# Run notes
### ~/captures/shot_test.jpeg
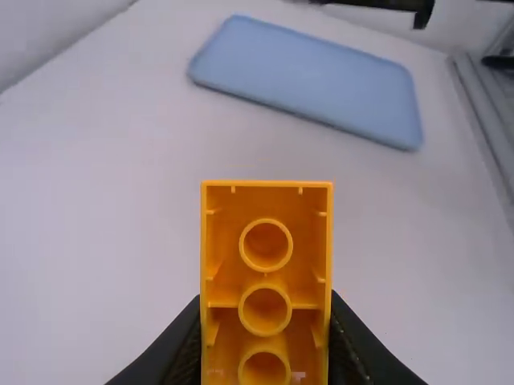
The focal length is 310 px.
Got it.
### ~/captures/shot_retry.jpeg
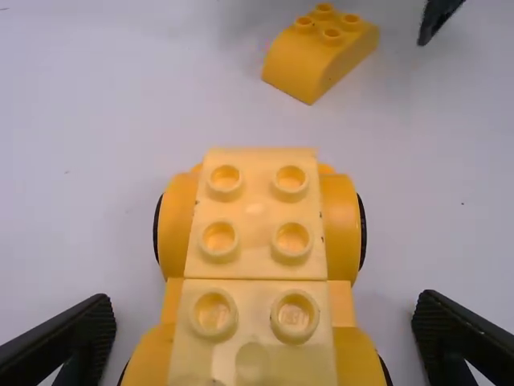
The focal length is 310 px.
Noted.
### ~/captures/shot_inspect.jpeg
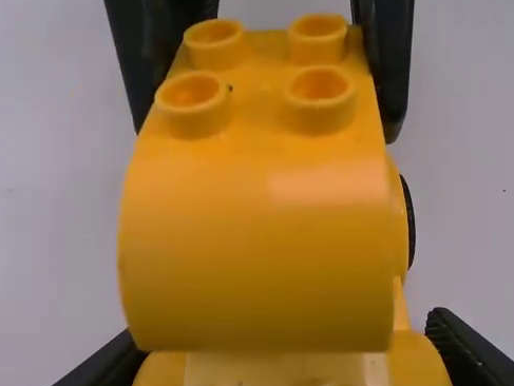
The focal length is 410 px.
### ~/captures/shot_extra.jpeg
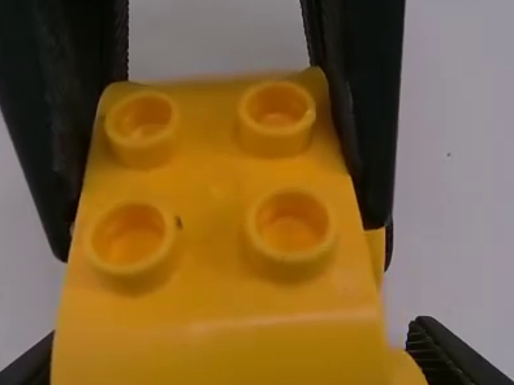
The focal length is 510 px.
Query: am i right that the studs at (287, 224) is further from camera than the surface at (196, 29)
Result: No.
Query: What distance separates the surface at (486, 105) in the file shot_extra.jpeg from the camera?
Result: About 147mm.
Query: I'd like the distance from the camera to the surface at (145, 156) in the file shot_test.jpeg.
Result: About 360mm.
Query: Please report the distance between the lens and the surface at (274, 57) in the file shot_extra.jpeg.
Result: About 160mm.
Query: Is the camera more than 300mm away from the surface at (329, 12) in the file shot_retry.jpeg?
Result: No.
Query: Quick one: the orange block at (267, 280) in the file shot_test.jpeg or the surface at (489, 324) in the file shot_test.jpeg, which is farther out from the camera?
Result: The surface at (489, 324) in the file shot_test.jpeg.
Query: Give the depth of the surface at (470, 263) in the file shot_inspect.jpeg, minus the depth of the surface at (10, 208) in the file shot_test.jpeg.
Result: -175mm.
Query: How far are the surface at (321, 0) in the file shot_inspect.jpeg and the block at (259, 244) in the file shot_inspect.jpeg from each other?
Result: About 187mm.
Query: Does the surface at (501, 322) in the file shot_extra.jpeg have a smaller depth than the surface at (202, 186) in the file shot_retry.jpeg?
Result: No.
